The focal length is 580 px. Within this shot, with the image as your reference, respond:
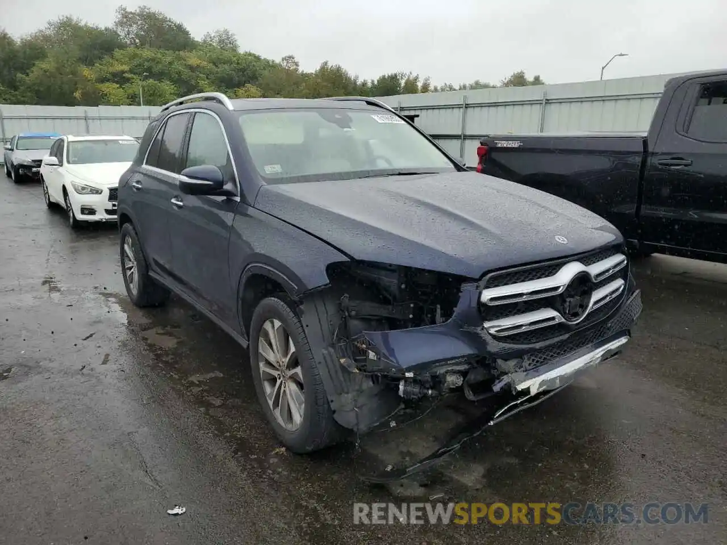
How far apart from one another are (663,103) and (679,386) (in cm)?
317

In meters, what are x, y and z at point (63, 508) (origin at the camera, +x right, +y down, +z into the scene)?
(-1.44, 1.13, 2.81)

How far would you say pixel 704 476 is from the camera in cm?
297

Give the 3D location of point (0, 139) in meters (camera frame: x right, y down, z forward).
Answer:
(-17.58, -6.45, 28.30)

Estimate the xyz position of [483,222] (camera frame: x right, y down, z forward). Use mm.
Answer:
(609, -256, 2977)

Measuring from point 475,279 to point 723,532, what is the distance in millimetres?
1552

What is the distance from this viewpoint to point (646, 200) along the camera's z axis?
587cm

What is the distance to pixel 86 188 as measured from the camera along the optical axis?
1021cm

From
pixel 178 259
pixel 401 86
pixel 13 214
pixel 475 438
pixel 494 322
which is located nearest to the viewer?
pixel 494 322

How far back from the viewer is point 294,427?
10.3ft

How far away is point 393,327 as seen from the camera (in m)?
2.82

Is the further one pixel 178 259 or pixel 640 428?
pixel 178 259

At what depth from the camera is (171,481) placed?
302 cm

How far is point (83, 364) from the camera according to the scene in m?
4.52

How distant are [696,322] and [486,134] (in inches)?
478

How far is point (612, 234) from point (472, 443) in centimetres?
143

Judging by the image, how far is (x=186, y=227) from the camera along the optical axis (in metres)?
4.25

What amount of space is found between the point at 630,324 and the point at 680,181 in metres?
2.98

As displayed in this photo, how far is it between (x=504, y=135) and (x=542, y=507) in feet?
17.7

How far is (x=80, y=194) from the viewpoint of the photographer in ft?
33.3

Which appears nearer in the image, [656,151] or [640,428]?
[640,428]

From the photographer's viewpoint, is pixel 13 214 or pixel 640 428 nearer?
pixel 640 428

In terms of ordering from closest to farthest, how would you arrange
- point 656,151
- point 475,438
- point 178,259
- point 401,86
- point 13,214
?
point 475,438 < point 178,259 < point 656,151 < point 13,214 < point 401,86
